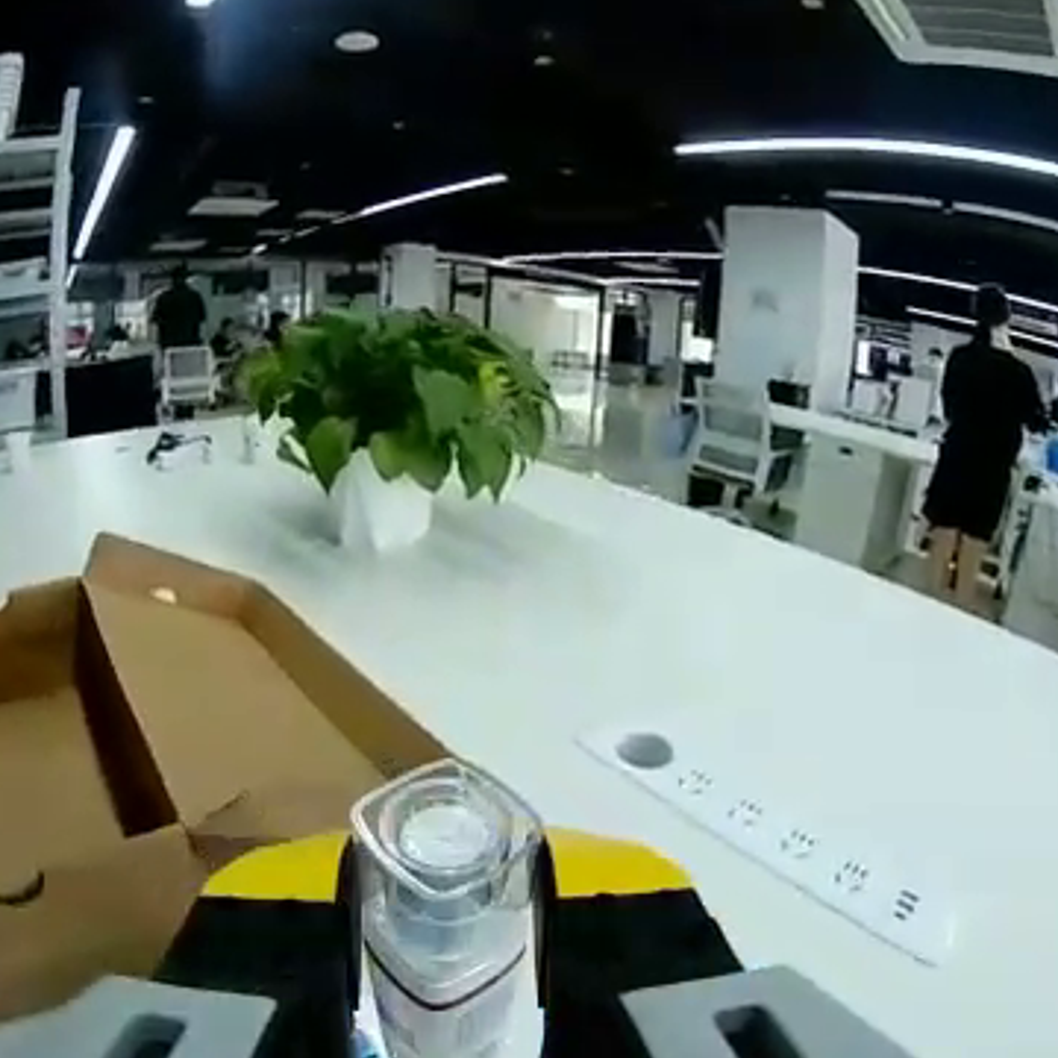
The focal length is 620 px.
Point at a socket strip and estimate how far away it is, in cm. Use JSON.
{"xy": [839, 871], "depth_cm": 27.7}
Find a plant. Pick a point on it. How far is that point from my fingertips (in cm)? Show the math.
Where the fingertips would meet: at (498, 817), depth ≈ 12.8 cm
Plant: at (427, 392), depth ≈ 59.2 cm
Ahead = object depth - fingertip depth = 59.2 - 12.8 = 46.4 cm
Right of the fingertips ≈ -3.0 cm
Down from the fingertips ≈ -22.5 cm
Total distance = √(ahead² + right² + down²) = √(46.4² + (-3.0)² + (-22.5)²) = 51.7 cm
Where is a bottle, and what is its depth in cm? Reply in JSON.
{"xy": [448, 841], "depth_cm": 9.8}
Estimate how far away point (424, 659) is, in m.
0.51
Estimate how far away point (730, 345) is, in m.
4.90
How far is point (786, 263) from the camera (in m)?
4.34
